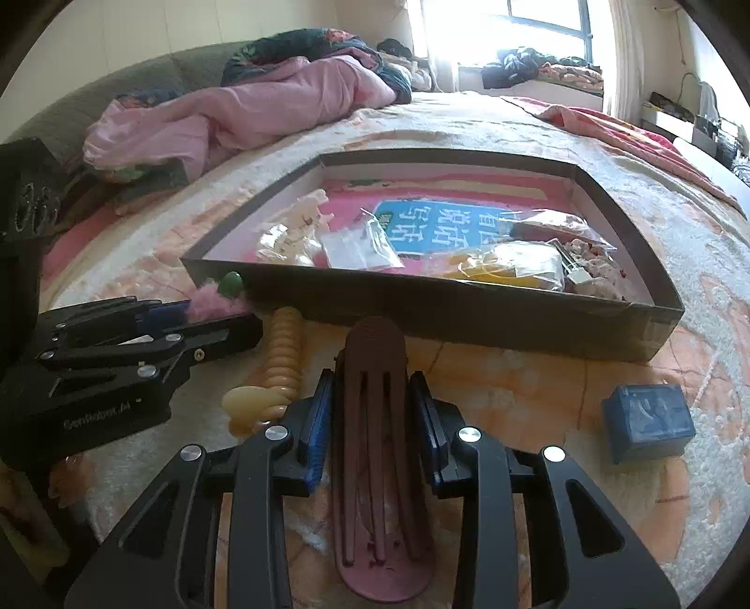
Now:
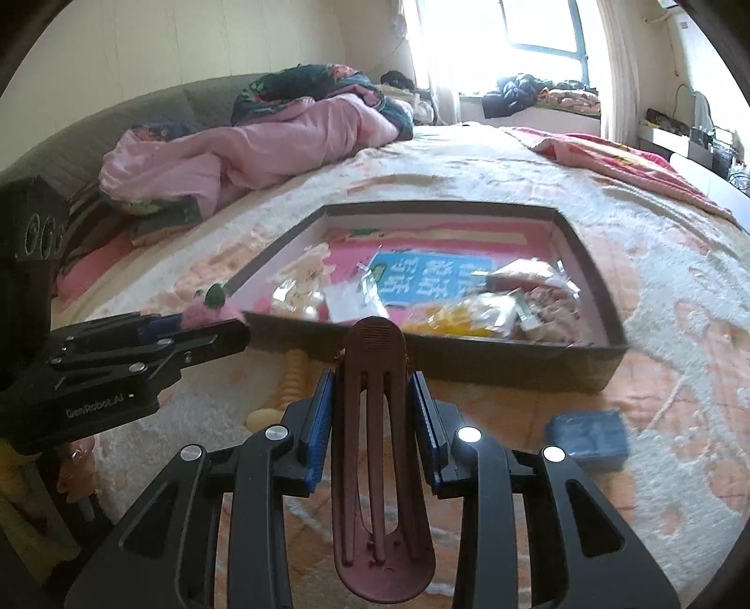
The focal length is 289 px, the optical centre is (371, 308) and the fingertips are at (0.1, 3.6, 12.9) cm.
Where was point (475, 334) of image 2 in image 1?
[523, 283]
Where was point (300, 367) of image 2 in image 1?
[293, 330]
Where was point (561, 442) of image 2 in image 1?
[630, 421]
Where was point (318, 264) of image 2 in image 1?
[313, 210]
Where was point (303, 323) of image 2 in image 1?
[297, 270]
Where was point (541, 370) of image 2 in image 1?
[589, 336]
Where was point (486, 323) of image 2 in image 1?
[533, 272]
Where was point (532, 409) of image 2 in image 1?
[582, 381]
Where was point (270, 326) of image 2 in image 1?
[258, 277]
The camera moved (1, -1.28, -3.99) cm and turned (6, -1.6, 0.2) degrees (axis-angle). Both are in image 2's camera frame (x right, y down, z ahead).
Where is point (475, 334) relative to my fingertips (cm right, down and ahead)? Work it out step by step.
In image 1: (523, 283)
Lens distortion: too large to triangulate
Estimated depth ≈ 15.4 cm
Right of the camera ≈ 5.8 cm
Down from the camera ≈ 1.5 cm
Offset = (right, down, depth) - fingertips = (5.8, 1.5, 15.4) - (0.1, 3.6, 12.9) = (5.7, -2.1, 2.5) cm
Between the fingers? no
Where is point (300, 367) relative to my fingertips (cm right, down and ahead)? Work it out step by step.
In image 1: (293, 330)
Lens distortion: small
With the camera's turn undone = (293, 330) rotated by (-6, 1.6, -0.2) degrees = (301, 361)
Parallax in y = 361 - 367 = -6 px, too small to triangulate
Estimated depth ≈ 18.2 cm
Right of the camera ≈ -4.6 cm
Down from the camera ≈ 3.9 cm
Offset = (right, down, depth) - fingertips = (-4.6, 3.9, 18.2) - (0.1, 3.6, 12.9) = (-4.7, 0.3, 5.3) cm
Between the fingers? no
